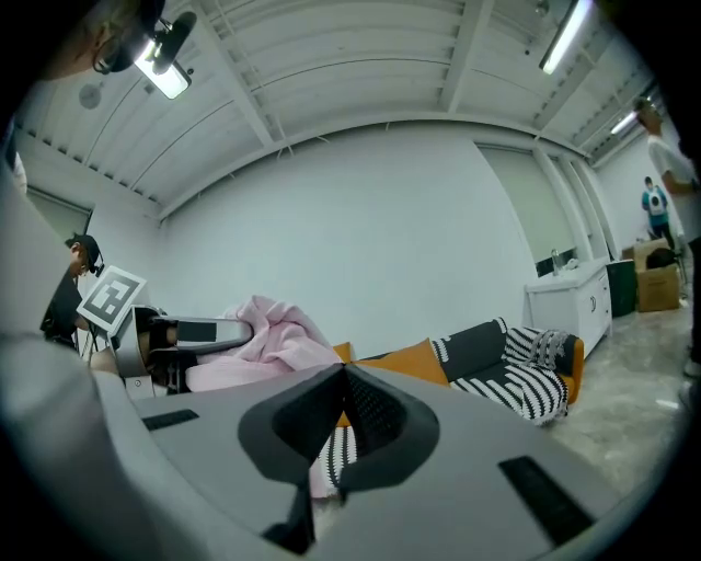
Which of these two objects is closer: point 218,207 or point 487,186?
point 487,186

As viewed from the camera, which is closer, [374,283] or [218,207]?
[374,283]

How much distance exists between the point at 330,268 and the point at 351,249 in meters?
0.217

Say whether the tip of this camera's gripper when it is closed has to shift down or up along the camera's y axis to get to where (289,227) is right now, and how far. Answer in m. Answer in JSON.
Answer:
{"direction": "up", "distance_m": 0.508}

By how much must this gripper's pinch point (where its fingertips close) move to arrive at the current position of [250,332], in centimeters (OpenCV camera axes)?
(-10.2, 0.4, 5.5)

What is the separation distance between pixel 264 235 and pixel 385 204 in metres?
1.066

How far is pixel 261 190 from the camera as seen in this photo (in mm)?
1426

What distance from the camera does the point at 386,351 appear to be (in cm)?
110.5

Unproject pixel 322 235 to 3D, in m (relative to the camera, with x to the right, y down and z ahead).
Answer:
(-0.219, -0.366, 1.278)

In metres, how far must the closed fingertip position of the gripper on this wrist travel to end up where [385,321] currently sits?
1.086

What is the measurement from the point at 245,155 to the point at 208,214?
79.9 centimetres

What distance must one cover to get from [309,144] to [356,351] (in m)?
2.058

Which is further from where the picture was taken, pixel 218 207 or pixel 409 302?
pixel 218 207

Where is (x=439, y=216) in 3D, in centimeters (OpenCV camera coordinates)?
(72.9, -52.5, 119.9)

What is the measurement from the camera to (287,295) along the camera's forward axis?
1238 millimetres

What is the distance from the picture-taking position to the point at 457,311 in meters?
1.087

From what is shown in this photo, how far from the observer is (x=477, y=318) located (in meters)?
1.062

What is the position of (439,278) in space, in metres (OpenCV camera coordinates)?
(0.663, -0.016, 1.134)

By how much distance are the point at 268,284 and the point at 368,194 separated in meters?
1.110

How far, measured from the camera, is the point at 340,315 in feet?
3.859

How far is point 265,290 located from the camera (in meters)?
1.262

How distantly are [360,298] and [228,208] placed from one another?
1.665m

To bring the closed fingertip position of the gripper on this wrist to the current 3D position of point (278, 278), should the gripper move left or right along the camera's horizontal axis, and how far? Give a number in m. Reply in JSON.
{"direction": "left", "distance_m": 0.565}

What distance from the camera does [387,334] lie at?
1.121m

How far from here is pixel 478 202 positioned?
118.0cm
